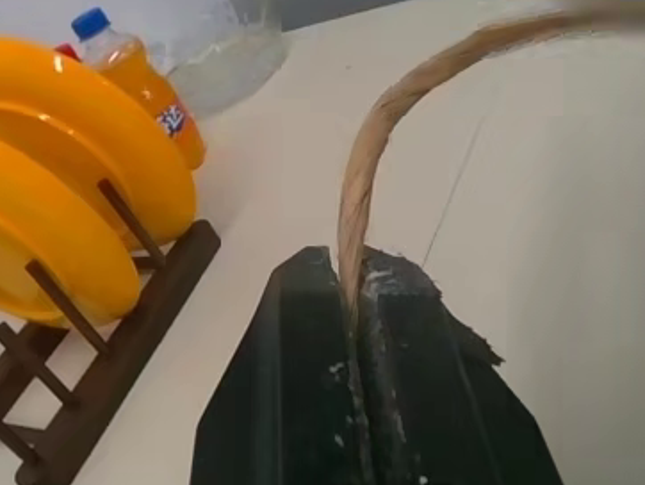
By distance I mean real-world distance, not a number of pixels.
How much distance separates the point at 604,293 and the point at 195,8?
1.987 feet

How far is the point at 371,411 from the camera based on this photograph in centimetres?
6.8

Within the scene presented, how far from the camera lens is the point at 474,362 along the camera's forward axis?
7.1cm

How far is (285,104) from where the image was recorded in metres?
0.618

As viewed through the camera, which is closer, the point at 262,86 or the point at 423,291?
the point at 423,291

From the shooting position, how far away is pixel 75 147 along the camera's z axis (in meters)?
0.393

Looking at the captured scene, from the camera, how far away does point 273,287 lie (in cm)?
8.0

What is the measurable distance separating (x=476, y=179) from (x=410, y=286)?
353 millimetres

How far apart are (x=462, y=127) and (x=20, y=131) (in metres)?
0.275

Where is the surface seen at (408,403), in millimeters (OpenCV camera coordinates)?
(8, 15, 65)

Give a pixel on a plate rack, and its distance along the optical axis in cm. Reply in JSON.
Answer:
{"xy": [38, 366], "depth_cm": 37.7}

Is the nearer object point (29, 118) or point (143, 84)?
point (29, 118)

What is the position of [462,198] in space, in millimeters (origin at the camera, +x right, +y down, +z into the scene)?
(80, -25, 413)

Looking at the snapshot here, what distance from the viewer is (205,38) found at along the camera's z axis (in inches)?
29.55

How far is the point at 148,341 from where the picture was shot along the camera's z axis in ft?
1.410

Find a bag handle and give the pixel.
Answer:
(401, 97)

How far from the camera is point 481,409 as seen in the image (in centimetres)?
6.7

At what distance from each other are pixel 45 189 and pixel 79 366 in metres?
0.150

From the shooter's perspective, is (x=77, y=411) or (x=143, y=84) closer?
(x=77, y=411)
